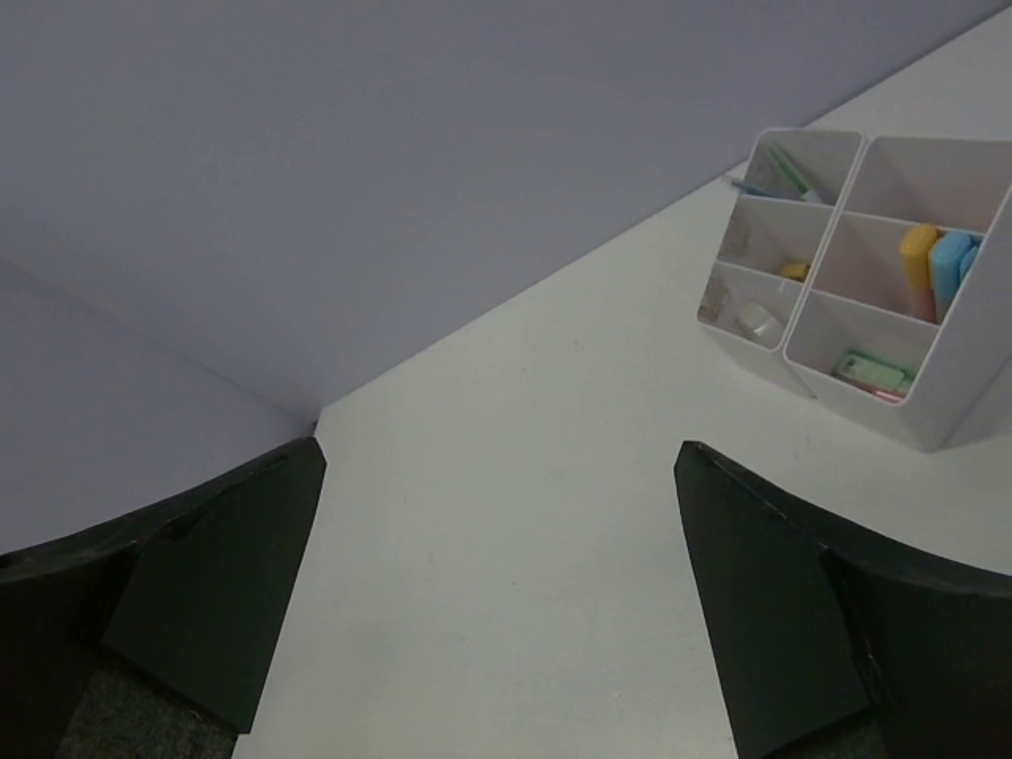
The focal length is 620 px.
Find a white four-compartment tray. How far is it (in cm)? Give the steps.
Location: (891, 185)
Opposite edges: (851, 418), (867, 144)
Apparent span = sqrt((867 - 851)^2 + (418 - 144)^2) = 274 px
Actual span ≈ 18.6 cm
Depth = focal length * actual span / apparent span = 620 * 18.6 / 274 = 42.1 cm
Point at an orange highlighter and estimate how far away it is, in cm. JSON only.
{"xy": [919, 241], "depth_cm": 35.7}
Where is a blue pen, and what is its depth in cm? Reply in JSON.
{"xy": [954, 245], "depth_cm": 34.6}
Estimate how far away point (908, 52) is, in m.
0.594
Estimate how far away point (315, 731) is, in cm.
68.0
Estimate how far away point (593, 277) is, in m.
0.765
